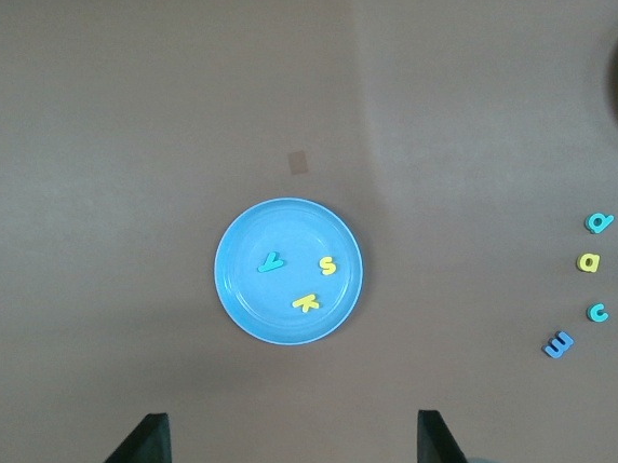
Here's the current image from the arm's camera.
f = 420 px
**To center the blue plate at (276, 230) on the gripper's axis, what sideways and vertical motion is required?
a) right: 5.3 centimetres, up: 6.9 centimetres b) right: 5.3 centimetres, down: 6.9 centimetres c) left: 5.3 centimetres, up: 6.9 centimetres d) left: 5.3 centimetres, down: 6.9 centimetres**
c

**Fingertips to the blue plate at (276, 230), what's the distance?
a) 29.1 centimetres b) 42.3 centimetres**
b

